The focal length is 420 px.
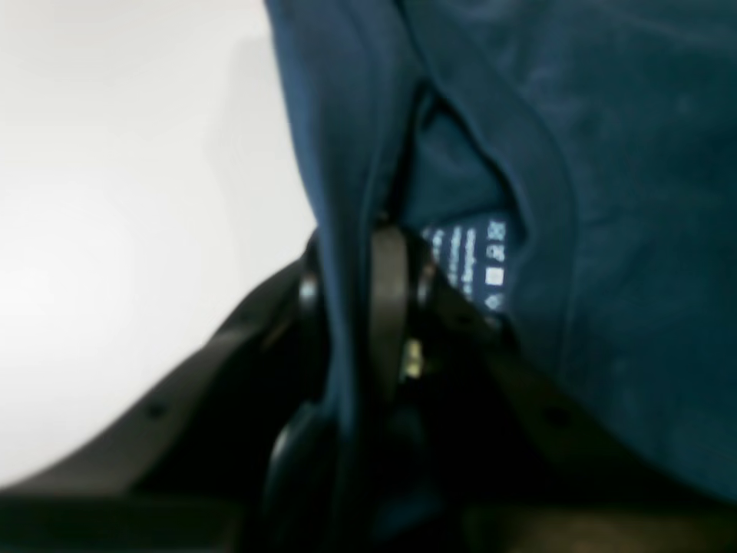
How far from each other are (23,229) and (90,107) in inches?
1.36

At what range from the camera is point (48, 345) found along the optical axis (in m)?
0.10

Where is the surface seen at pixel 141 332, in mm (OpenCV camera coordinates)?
(-56, 14, 101)

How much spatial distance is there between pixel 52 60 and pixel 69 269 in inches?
2.11

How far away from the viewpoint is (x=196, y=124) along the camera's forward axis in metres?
0.11

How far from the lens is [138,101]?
107mm

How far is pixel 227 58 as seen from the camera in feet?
0.38

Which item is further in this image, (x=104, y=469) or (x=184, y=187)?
(x=184, y=187)

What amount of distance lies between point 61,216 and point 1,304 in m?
0.02

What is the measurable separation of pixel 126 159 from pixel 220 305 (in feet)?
0.14

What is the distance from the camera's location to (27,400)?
0.304 feet

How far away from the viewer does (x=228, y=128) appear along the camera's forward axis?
0.371 feet

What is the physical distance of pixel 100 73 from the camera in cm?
10.5

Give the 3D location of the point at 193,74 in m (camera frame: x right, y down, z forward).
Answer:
(-0.048, -0.055, 0.112)

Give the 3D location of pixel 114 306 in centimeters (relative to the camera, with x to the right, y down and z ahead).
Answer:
(-6.2, 0.7, 10.0)

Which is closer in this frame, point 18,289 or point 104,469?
point 104,469

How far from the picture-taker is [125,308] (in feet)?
0.33

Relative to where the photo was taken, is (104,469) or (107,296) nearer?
(104,469)

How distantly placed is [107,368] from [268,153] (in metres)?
0.07

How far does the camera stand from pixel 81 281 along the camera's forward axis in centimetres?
9.9

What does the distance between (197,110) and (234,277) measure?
46 millimetres
